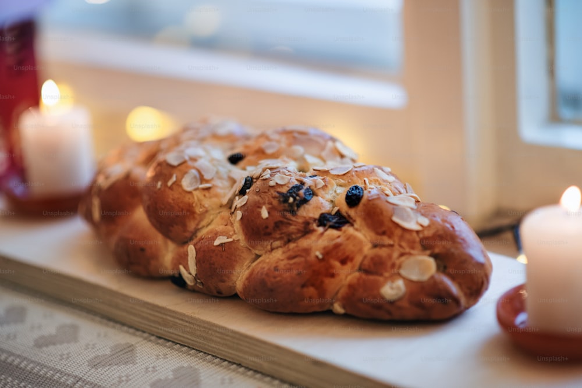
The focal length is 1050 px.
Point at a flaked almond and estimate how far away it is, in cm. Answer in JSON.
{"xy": [418, 267], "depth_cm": 59.9}
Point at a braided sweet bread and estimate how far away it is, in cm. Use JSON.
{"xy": [283, 225], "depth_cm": 61.9}
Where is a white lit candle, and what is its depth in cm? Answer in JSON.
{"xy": [56, 146], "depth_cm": 81.7}
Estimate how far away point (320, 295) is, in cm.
61.2
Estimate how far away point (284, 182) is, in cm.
62.8
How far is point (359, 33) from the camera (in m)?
0.90
